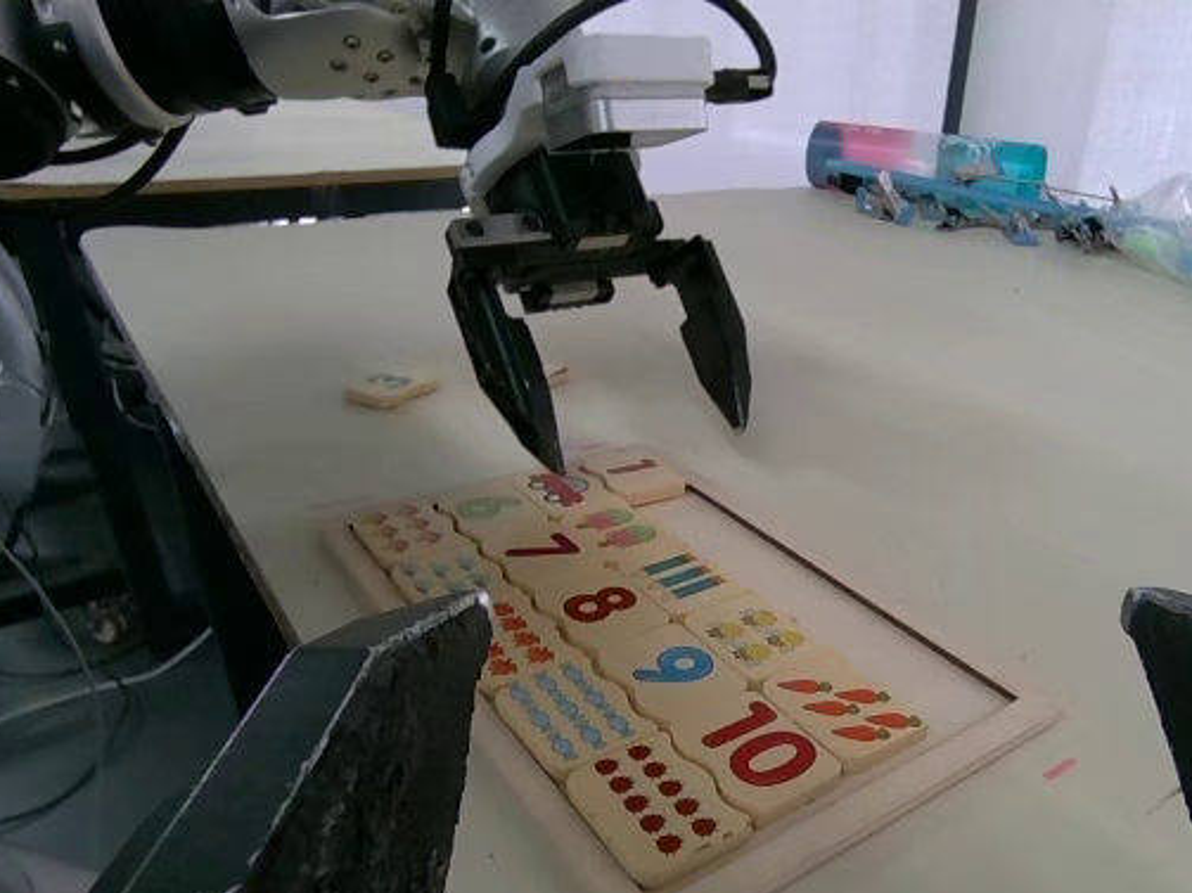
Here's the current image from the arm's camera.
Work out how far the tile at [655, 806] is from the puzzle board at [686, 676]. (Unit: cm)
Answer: 4.7 cm
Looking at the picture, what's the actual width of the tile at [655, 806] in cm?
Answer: 2.9 cm
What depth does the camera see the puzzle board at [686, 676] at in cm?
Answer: 24.5 cm
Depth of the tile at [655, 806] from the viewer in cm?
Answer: 20.5 cm
